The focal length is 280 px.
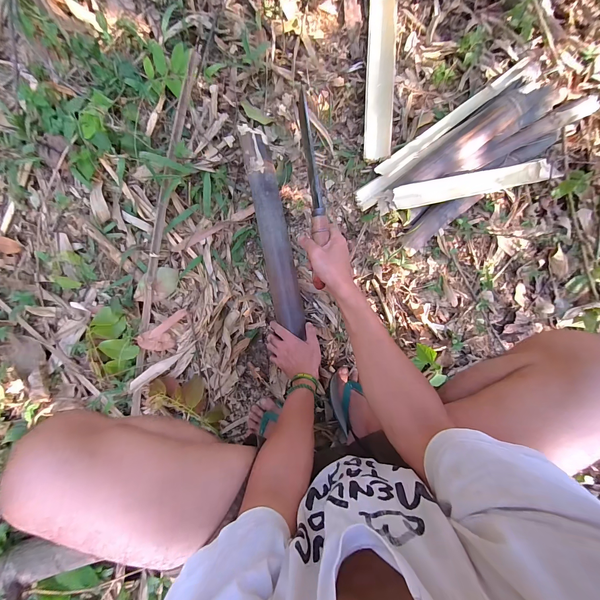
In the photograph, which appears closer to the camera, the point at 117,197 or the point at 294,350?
the point at 294,350

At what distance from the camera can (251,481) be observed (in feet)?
1.229

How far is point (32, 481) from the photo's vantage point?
274 millimetres

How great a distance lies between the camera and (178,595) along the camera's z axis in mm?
281

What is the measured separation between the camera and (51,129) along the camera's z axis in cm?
63.9

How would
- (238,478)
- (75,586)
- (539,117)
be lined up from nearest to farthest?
(238,478)
(75,586)
(539,117)

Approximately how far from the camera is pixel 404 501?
0.927ft

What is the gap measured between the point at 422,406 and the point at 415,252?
476 millimetres

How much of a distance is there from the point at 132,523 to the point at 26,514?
0.323 feet

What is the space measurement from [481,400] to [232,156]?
73.5 centimetres

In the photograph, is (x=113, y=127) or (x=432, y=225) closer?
(x=113, y=127)

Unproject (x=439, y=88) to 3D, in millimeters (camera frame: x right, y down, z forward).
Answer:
(392, -598, 784)

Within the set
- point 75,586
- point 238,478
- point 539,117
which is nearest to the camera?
point 238,478

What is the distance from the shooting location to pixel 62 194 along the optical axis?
65.9 centimetres

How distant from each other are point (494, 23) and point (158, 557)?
1.346 m

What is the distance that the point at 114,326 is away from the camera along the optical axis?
66.7cm

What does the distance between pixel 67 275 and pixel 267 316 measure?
0.488 metres

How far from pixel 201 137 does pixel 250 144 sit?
14.1 centimetres

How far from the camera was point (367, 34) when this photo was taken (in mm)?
748

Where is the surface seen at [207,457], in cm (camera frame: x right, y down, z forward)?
(-13.0, 22.0, 38.9)

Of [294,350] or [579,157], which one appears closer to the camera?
[294,350]

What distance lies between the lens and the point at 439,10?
0.766 metres

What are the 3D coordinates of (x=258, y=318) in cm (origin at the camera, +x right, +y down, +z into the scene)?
(-10.6, 4.7, 70.2)
